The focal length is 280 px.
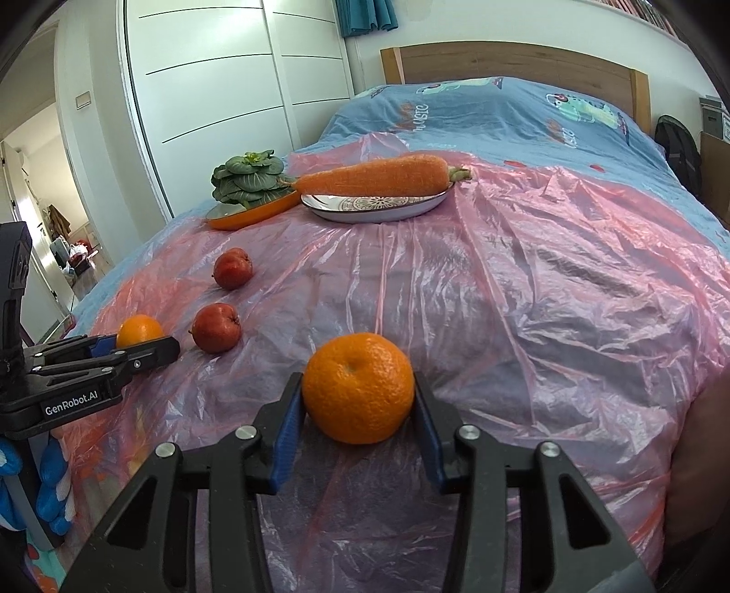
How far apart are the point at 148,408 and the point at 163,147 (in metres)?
0.974

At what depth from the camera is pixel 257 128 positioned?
985 millimetres

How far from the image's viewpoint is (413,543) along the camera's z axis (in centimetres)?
7.1

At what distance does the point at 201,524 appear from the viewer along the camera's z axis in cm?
7.8

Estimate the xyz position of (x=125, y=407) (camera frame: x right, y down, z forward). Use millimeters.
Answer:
(-165, 72, 140)

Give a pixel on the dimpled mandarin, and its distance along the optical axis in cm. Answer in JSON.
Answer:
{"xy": [358, 388], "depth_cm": 9.3}

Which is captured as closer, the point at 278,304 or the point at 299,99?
the point at 278,304

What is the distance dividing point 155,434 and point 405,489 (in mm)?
142

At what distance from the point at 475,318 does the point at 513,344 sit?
25 millimetres

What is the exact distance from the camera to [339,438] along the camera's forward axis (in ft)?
0.319

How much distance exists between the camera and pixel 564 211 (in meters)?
0.219

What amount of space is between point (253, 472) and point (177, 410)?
106mm

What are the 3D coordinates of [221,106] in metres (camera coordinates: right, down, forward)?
(-0.530, -0.788, 0.806)

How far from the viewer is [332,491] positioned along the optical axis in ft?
0.307

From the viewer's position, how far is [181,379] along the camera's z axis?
0.152m

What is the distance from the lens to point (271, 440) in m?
0.074

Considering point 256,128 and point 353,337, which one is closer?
point 353,337

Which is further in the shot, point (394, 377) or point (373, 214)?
point (373, 214)
